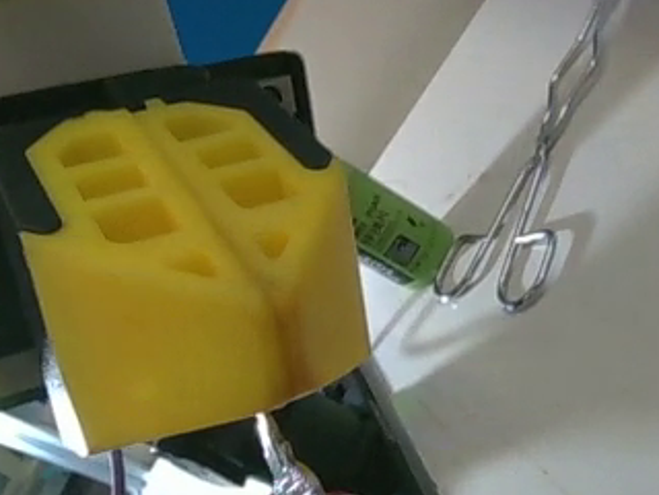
The camera sees the point at (334, 219) at a depth of 12 cm.
The camera is separated from the point at (200, 29) by 69 cm.
The range from the camera to the point at (311, 347) is 11 cm.
Comparing the point at (519, 339) with the point at (283, 71), the nearer to the camera is the point at (283, 71).
From the viewpoint of this photo, the point at (60, 196) is 12 cm away.
